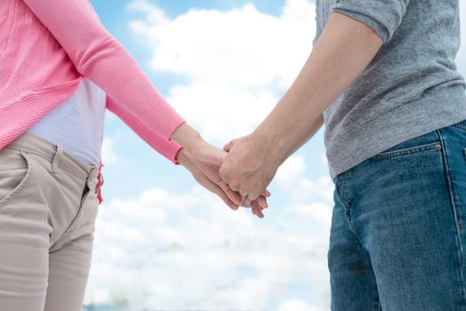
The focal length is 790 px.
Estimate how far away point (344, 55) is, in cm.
131.9
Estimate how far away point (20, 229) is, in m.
1.318
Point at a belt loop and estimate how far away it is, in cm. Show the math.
Location: (57, 157)
Endpoints: (53, 172), (60, 145)
Apparent size = sqrt((60 - 53)**2 + (172 - 145)**2) = 28 px
Real size ~ 5.0 cm
Distance = focal length * real size / apparent size = 790 * 5.0 / 28 = 141.1 cm
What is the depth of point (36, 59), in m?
1.462
